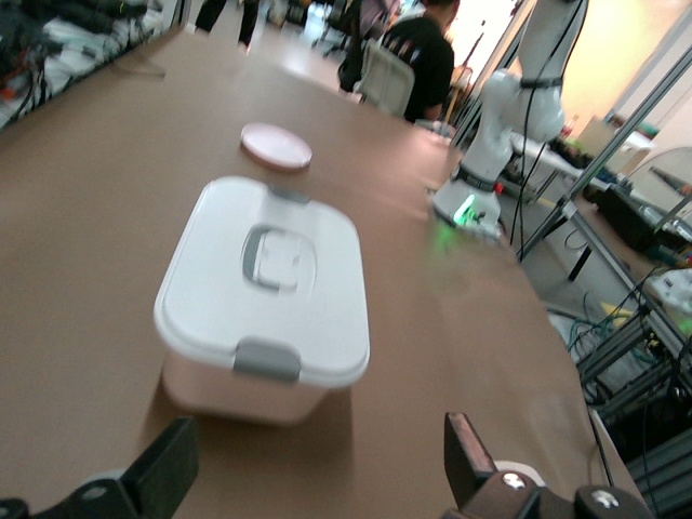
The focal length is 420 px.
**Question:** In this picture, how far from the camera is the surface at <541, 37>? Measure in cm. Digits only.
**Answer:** 88.6

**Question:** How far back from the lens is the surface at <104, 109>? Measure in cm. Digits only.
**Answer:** 91.6

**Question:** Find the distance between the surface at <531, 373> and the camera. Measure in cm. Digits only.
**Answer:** 83.1

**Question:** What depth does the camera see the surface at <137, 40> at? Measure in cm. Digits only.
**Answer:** 124.3

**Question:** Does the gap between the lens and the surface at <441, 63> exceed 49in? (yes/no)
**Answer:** yes

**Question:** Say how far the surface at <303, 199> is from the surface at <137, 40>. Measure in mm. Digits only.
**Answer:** 984

